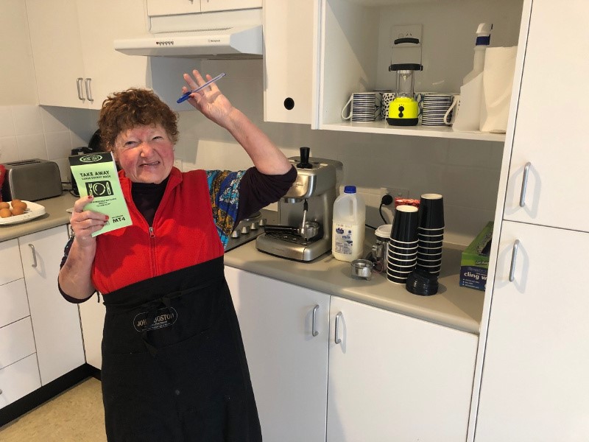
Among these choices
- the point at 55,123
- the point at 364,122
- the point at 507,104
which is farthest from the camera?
the point at 55,123

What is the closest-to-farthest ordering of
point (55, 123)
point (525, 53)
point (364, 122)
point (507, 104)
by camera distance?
point (525, 53) < point (507, 104) < point (364, 122) < point (55, 123)

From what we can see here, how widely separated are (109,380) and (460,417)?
3.41ft

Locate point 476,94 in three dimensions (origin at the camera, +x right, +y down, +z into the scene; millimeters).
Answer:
(540, -374, 1420)

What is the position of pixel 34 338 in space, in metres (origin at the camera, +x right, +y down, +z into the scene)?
(-1.22, 0.55, 2.24)

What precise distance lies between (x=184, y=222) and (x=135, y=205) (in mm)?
136

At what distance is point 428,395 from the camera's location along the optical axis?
4.91 feet

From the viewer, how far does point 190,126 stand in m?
2.53

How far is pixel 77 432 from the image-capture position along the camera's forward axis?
218cm

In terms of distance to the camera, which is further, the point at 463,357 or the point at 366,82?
the point at 366,82

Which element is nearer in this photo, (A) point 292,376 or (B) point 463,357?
(B) point 463,357

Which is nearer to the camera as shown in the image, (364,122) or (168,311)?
(168,311)

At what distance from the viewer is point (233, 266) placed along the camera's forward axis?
70.9 inches

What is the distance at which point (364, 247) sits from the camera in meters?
1.89

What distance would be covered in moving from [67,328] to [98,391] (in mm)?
372

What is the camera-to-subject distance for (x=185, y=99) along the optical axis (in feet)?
4.07

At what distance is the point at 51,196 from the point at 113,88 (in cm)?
73

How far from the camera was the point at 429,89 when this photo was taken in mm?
1843

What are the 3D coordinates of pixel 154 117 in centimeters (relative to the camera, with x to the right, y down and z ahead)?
(-36, -26, 122)

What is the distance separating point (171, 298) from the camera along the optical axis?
4.22 feet

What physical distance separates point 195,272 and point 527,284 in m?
0.88

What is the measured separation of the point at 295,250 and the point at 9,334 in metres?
1.38

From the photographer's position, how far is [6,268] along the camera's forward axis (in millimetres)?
2066
